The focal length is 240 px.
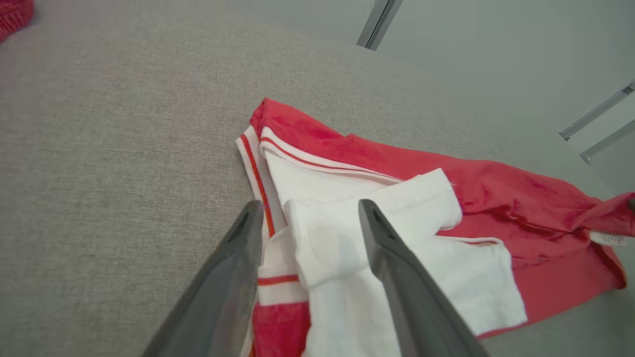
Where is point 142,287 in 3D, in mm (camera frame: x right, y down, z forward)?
(-86, 48, 116)

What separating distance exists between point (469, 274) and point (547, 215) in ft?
0.609

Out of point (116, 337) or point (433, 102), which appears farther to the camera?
point (433, 102)

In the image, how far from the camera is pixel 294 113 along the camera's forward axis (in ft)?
0.571

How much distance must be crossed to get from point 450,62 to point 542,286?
2.488ft

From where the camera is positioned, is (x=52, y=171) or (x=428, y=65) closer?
(x=52, y=171)

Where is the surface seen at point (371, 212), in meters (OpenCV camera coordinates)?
(0.021, 0.009, 0.095)

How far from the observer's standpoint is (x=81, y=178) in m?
0.129

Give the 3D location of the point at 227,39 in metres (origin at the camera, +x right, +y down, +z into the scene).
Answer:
(-0.095, -0.158, 0.250)

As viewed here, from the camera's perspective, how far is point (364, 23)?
0.629 metres

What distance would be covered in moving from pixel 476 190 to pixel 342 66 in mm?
208

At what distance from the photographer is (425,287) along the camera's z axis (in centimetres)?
6.6

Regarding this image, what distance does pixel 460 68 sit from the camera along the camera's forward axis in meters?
0.761

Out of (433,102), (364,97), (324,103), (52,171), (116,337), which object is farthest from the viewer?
(433,102)

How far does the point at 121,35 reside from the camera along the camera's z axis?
0.201m

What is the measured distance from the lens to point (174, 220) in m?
0.135

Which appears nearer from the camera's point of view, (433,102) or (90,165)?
(90,165)

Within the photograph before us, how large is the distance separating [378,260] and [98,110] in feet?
0.638

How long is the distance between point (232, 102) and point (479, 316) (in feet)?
0.723

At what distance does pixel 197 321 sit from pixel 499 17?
938 mm

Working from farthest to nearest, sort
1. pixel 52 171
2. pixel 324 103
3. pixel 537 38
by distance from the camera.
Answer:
pixel 537 38
pixel 324 103
pixel 52 171

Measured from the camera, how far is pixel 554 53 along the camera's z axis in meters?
0.730

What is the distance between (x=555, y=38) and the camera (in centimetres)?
69.1
